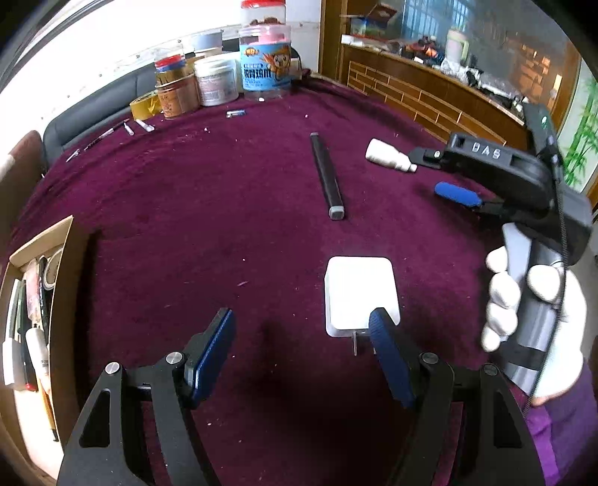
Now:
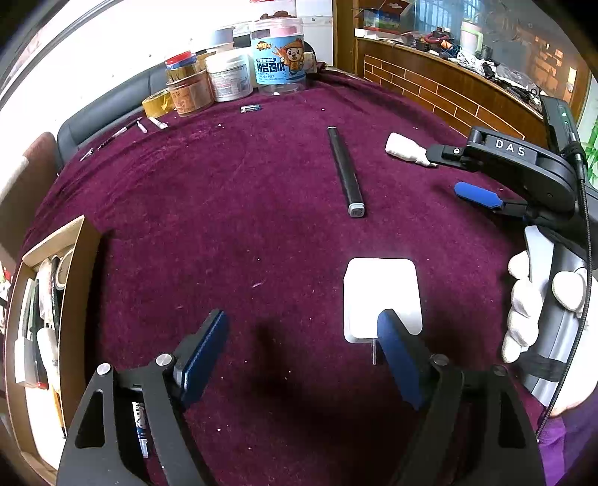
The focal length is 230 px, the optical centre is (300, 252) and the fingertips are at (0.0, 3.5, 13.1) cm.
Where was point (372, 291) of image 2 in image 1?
[353, 288]
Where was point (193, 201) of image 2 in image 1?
[181, 203]
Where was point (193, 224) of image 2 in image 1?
[181, 225]
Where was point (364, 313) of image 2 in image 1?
[346, 309]
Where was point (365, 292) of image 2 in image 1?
[347, 289]
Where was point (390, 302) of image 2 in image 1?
[371, 298]
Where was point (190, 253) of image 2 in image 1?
[178, 253]
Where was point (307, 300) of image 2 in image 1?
[290, 297]
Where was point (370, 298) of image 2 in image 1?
[352, 294]
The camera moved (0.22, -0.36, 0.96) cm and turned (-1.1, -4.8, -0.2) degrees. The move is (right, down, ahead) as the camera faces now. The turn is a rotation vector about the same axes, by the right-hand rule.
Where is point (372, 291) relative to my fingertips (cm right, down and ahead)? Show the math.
Match in image 1: (353, 288)
Lens distortion: small
With the camera's turn undone = (353, 288) rotated by (1.1, 4.8, 0.2) degrees = (373, 284)
Disparity in y = 284 - 291 = -7 px, too small to triangulate
Depth by eye ~ 13.0 cm
Right of the camera ~ 4.3 cm
Down from the camera ~ 2.3 cm
Offset = (right, down, depth) - fingertips = (4.3, 2.3, 13.0) - (0.0, 3.5, 13.1) = (4.3, -1.2, -0.1) cm
Between the fingers? maybe
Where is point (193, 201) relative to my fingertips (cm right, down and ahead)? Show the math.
Match in image 1: (181, 203)
Lens distortion: too large to triangulate
Depth by eye ~ 21.3 cm
Right of the camera ~ -10.9 cm
Down from the camera ~ -5.2 cm
Offset = (right, down, depth) - fingertips = (-10.9, -5.2, 21.3) - (0.0, 3.5, 13.1) = (-10.9, -8.7, 8.2) cm
Between the fingers? no
